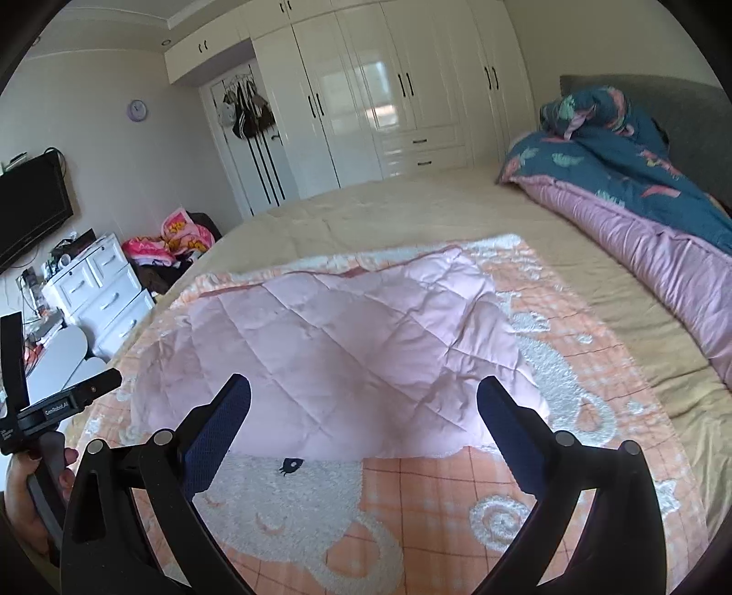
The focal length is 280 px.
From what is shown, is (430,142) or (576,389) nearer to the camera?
(576,389)

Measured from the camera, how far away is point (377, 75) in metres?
1.82

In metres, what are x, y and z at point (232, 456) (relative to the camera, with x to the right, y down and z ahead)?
(-0.156, 0.186, 0.271)

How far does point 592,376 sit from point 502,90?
2.67m

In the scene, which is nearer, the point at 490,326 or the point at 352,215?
the point at 490,326

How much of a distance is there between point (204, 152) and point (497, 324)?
3.37m

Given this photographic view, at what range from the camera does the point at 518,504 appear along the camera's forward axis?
0.578 feet

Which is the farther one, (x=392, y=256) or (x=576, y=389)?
(x=392, y=256)

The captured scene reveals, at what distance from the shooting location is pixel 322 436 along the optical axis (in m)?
0.25

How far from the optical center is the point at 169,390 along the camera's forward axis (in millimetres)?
311

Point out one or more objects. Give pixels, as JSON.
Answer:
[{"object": "grey padded headboard", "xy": [664, 101]}]

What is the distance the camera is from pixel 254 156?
2.76 metres

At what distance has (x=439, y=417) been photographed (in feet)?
0.76

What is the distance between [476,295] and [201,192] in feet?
9.93

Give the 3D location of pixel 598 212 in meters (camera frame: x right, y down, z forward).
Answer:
(0.553, -0.207, 0.464)

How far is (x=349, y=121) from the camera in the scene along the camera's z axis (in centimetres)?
209.5

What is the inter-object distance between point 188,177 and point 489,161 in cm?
292.9

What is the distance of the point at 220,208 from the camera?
109.37 inches
